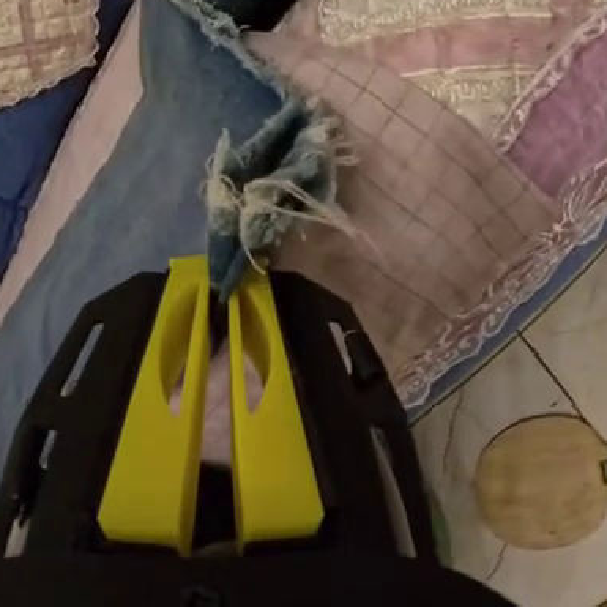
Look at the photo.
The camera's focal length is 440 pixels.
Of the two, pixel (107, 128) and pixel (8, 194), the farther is pixel (8, 194).
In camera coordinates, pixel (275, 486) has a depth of 68 mm.
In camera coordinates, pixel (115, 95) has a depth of 489 mm.
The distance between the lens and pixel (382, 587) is 52 mm.
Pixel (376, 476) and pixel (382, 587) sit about 21 mm from each other.
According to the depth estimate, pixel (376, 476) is 71 mm from the camera.
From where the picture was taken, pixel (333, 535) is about 64 mm away.
